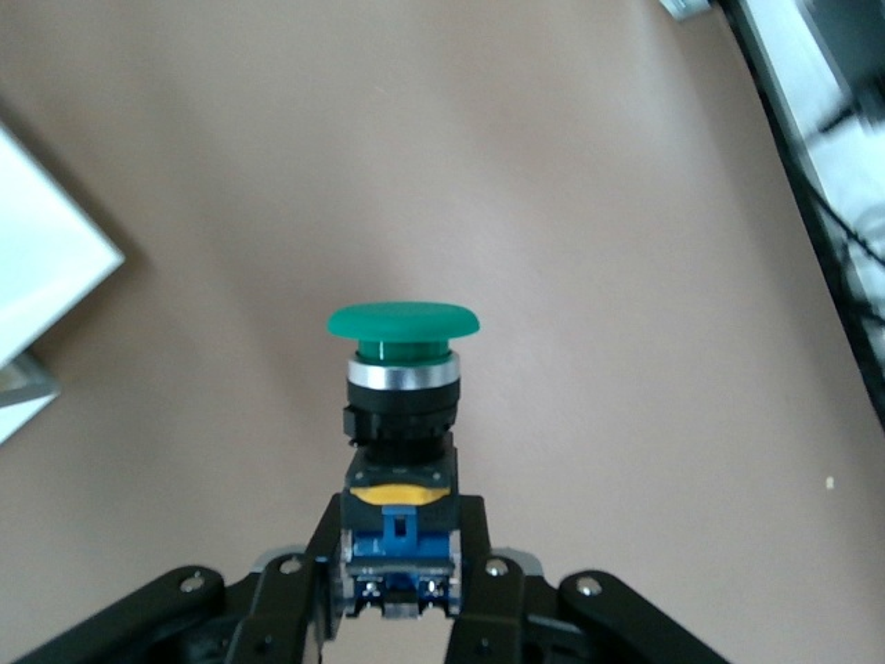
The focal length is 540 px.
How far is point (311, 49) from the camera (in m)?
0.41
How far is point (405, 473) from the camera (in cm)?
12.9
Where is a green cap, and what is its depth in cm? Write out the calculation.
Position in the image: (397, 332)
Opposite edges: (331, 333), (473, 333)
Size in pixels = 473 - 331 = 142 px
Physical size ≈ 3.5 cm
Distance = focal length * physical size / size in pixels = 540 * 3.5 / 142 = 13.3 cm
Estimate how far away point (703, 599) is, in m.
0.45
